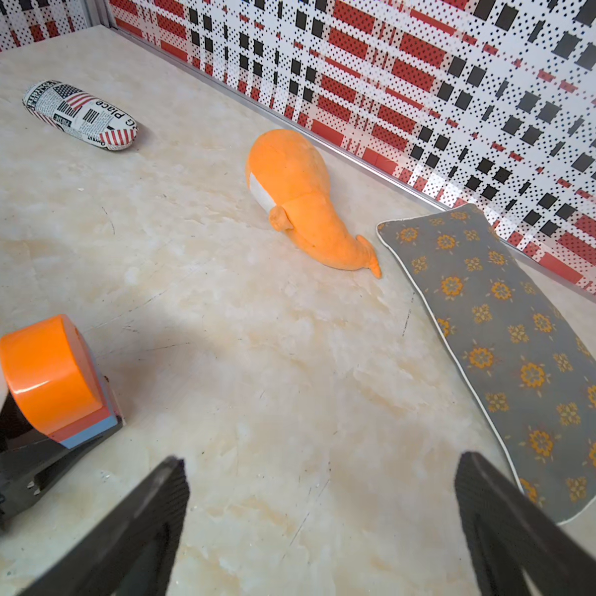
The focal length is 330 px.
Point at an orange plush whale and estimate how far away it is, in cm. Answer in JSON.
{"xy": [286, 172], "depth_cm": 40.9}
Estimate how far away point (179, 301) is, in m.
0.375
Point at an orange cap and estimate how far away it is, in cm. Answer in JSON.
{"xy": [44, 352], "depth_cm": 19.2}
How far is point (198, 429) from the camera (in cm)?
30.9
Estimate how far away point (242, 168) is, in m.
0.518
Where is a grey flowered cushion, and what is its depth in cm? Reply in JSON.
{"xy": [574, 437], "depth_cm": 33.0}
